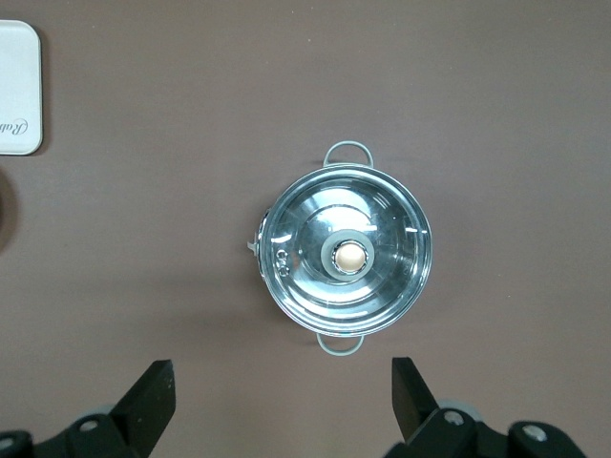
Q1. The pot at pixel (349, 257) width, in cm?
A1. Looks like 25.3 cm.

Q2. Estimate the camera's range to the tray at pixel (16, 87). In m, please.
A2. Looks like 0.621 m.

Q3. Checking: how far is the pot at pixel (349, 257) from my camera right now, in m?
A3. 0.474 m.

